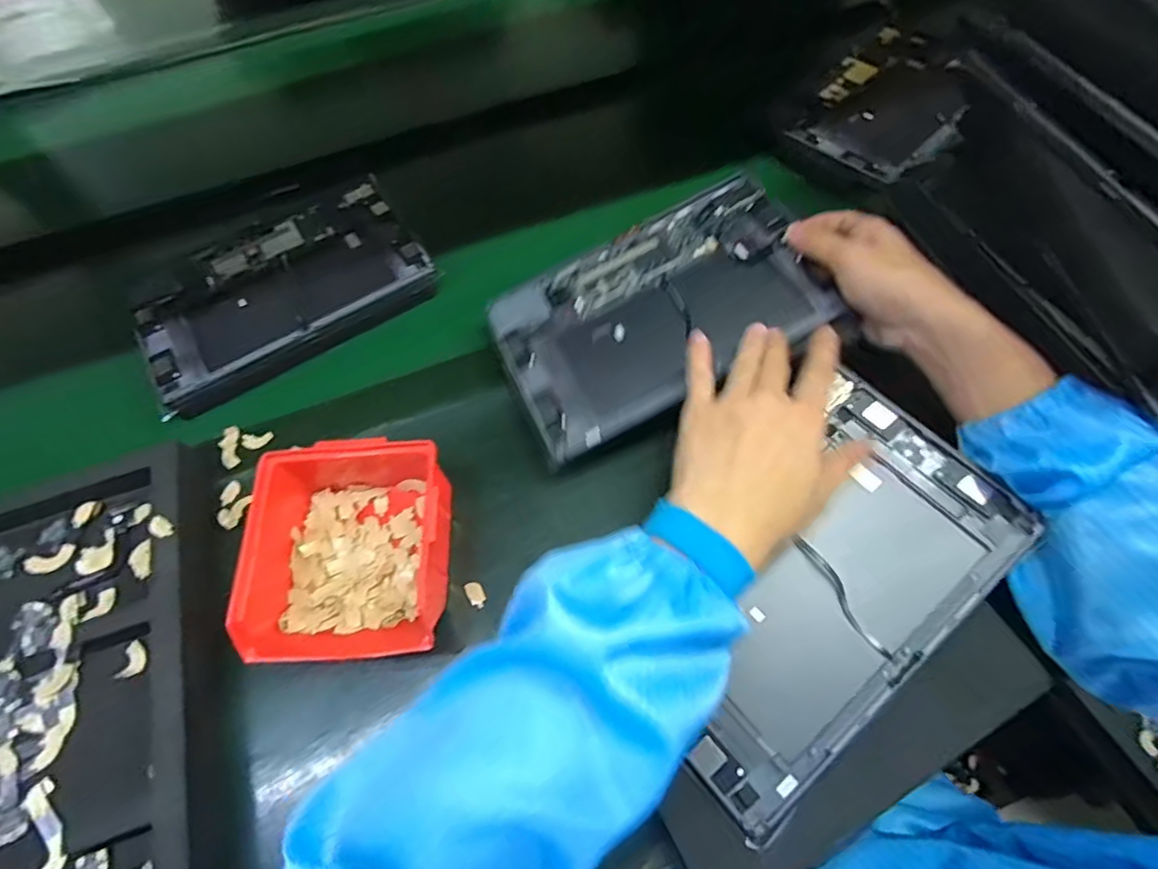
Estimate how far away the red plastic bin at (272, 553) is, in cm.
38.7
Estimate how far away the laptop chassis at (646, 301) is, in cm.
44.6
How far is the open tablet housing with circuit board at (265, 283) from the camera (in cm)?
52.8
